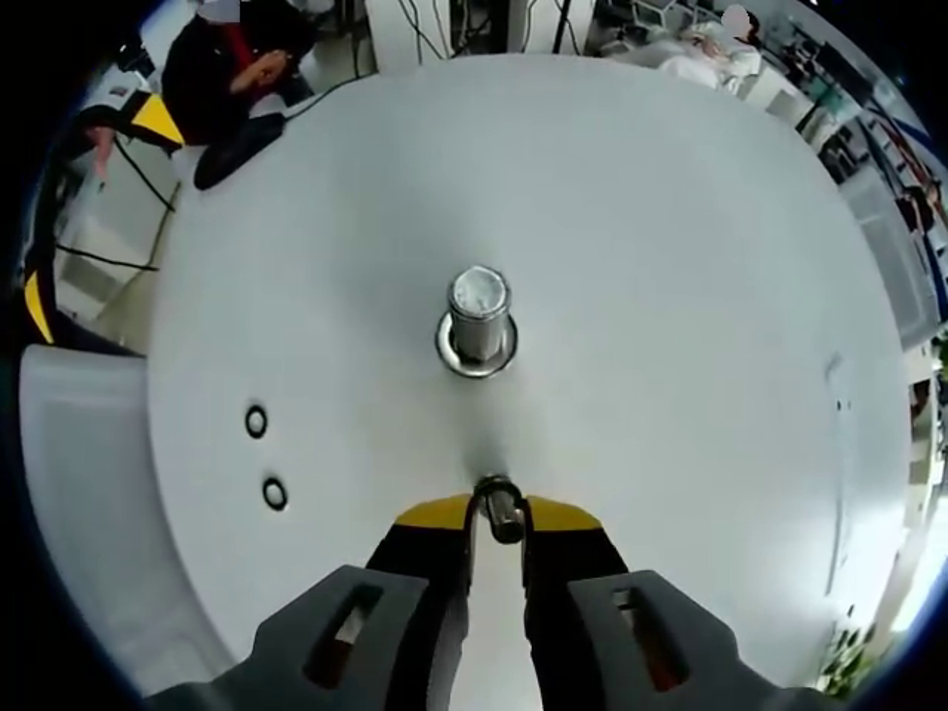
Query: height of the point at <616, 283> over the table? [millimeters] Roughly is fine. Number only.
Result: 0
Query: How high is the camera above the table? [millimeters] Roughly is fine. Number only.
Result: 146
